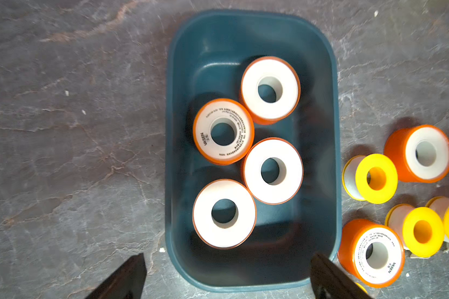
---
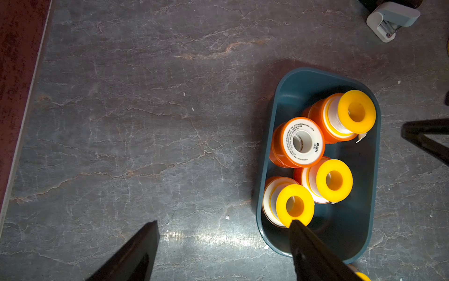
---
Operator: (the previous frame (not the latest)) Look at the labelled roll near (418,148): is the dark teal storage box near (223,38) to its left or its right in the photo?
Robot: left
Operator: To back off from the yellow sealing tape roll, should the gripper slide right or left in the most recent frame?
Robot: left
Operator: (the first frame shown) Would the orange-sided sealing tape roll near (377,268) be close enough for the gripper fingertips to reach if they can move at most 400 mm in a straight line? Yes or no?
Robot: yes
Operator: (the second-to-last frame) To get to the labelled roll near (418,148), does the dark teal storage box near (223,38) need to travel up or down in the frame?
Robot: down
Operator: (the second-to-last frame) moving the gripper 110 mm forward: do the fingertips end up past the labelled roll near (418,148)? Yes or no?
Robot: no
